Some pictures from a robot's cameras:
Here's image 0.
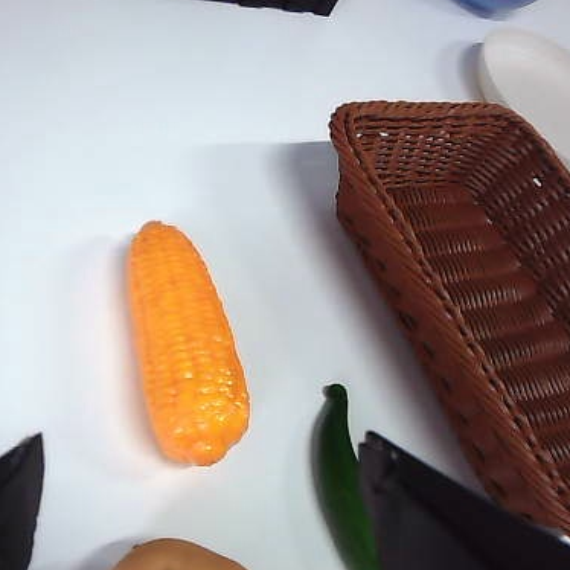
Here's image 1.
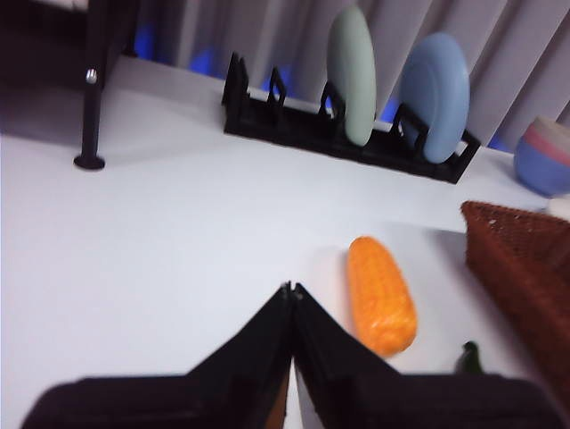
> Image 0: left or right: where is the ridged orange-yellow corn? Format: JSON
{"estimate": "left"}
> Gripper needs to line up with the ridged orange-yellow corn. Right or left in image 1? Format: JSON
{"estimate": "right"}
